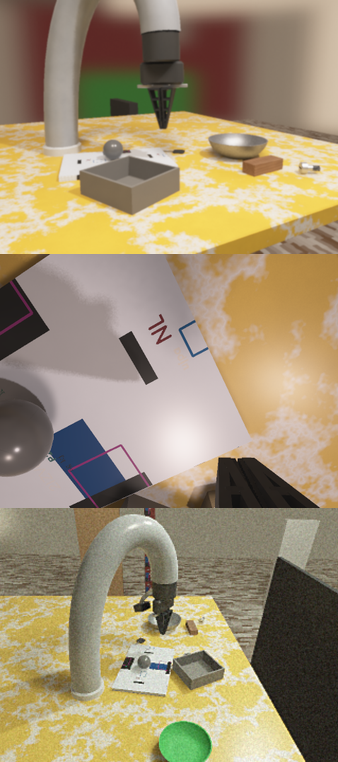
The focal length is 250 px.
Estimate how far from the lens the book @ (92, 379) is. 0.148m
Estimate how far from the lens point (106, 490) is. 0.171m
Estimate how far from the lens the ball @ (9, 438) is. 0.114m
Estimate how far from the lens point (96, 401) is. 0.152m
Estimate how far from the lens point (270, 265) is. 0.146m
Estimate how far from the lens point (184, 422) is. 0.159m
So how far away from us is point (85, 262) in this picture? 0.130m
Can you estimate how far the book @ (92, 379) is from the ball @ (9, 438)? 0.054m
